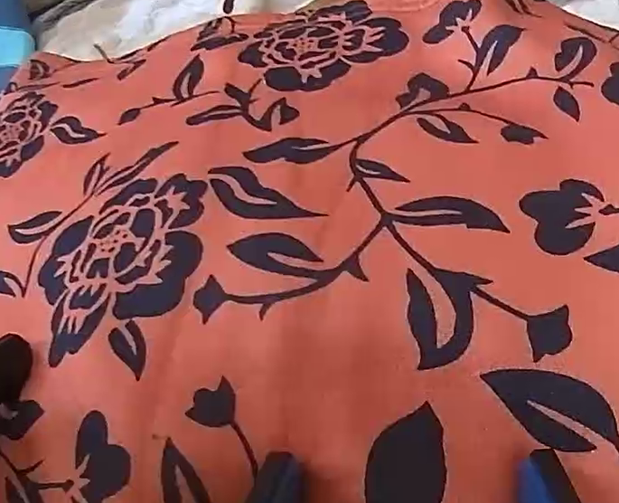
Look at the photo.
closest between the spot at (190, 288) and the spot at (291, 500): The spot at (291, 500)
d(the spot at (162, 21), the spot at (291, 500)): 15.1 in
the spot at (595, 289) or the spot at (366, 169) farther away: The spot at (366, 169)
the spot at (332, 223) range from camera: 6.3 in
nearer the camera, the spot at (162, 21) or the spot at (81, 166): The spot at (81, 166)
